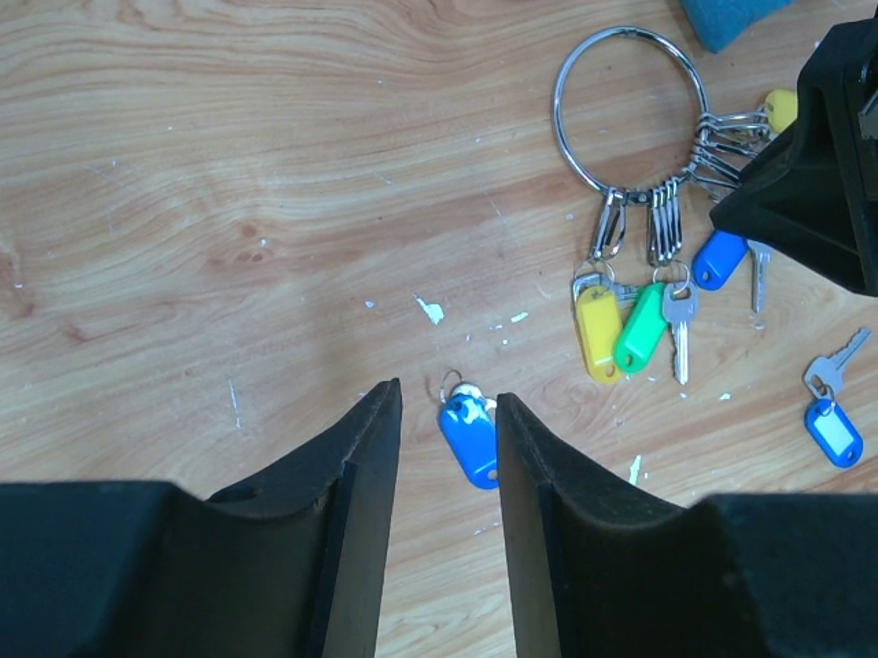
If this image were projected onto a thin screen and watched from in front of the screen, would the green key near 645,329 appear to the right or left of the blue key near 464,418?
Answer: right
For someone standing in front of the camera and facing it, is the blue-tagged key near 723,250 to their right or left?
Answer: left
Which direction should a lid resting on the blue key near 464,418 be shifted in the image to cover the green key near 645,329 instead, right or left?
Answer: right
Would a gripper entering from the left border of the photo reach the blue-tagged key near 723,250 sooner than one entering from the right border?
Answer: no
